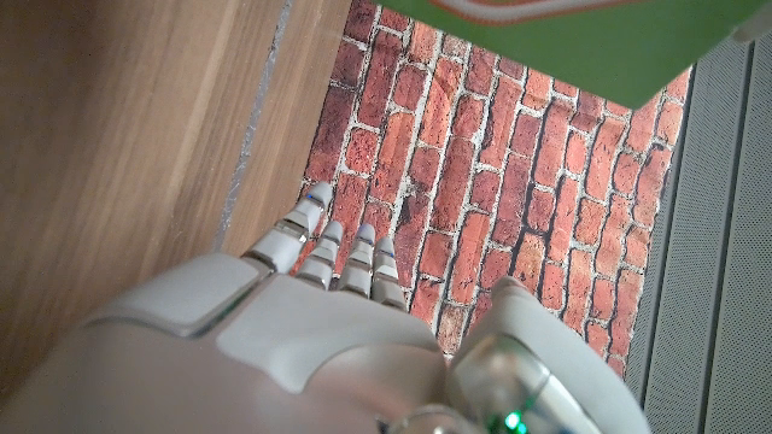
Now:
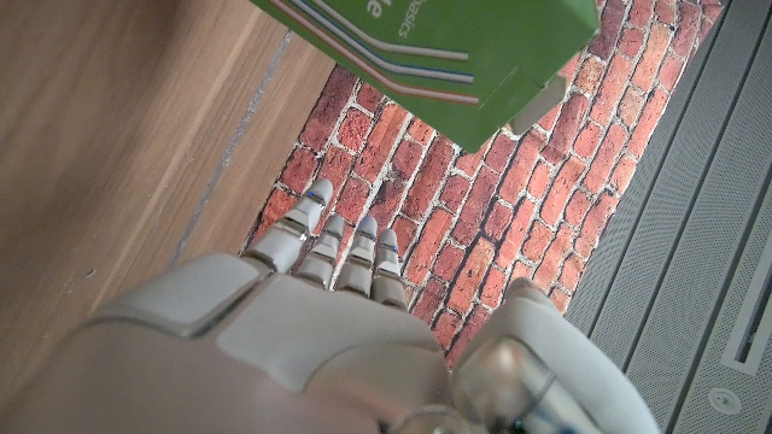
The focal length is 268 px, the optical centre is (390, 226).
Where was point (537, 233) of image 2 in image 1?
[587, 212]
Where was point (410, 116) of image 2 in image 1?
[419, 120]
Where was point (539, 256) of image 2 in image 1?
[596, 237]
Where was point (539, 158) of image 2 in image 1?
[570, 129]
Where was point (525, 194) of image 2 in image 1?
[564, 173]
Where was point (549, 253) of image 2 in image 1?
[607, 231]
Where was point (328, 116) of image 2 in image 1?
[331, 143]
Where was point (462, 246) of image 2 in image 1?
[507, 248]
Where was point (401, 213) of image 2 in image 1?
[431, 229]
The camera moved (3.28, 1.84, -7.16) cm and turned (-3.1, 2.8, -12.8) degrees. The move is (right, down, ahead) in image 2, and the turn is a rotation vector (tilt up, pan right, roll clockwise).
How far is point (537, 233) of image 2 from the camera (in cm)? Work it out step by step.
In image 1: (587, 212)
Lens distortion: small
Without the rotation = (587, 212) rotated by (3.1, -2.8, 12.8) degrees = (567, 239)
Shift in x = 567 - 537 = 30 px
Pixels from centre = 567 - 390 = 177 px
Depth = (focal length * move right - pixels from centre * move ahead) / shift = (268 * 3.28 - 177 * (-7.16)) / 30 = (879.04 - (-1267.32)) / 30 = 2146.36 / 30 = 71.5 cm
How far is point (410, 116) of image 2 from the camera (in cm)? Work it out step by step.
In image 1: (419, 120)
Lens distortion: small, but non-square pixels can throw off triangulation
Depth by eye: about 62.9 cm
